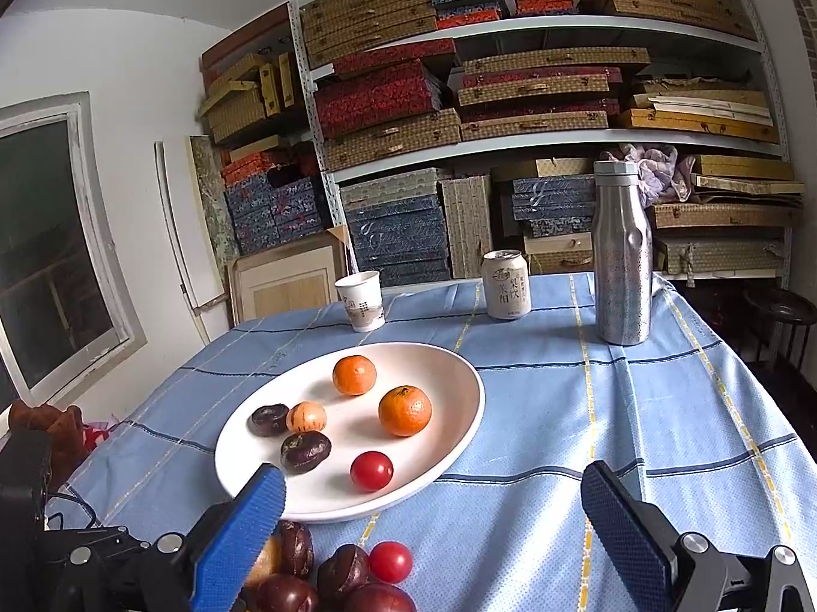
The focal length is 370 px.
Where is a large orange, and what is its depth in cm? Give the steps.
Location: (353, 373)
Edge pixels: (332, 375), (376, 375)
Size in pixels = 376 - 332 = 44 px
Real size ≈ 4.7 cm
Distance from the camera = focal length × real size / size in pixels = 370 × 4.7 / 44 = 39.5 cm
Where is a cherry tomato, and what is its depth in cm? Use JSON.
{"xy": [390, 560], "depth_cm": 19.8}
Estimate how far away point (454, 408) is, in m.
0.336
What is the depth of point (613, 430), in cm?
28.1
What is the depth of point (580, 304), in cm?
52.1
